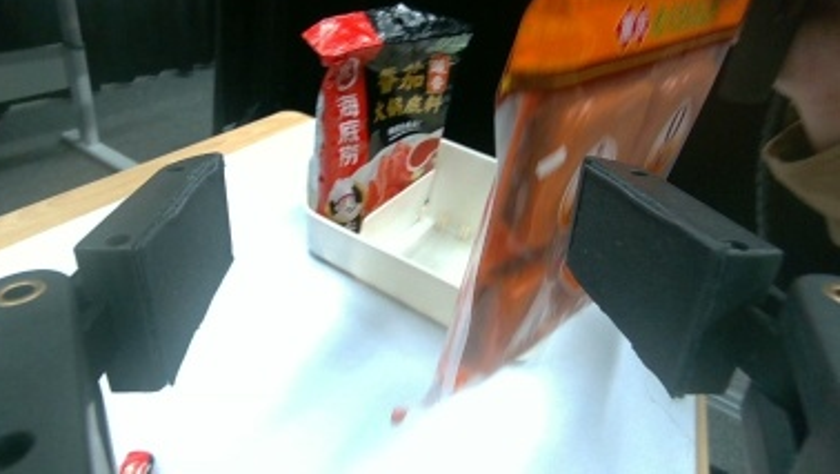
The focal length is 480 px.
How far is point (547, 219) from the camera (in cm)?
18.5
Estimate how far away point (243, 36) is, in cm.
147.3
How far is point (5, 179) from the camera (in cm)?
158.1
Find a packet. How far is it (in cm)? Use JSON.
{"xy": [390, 47], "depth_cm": 35.6}
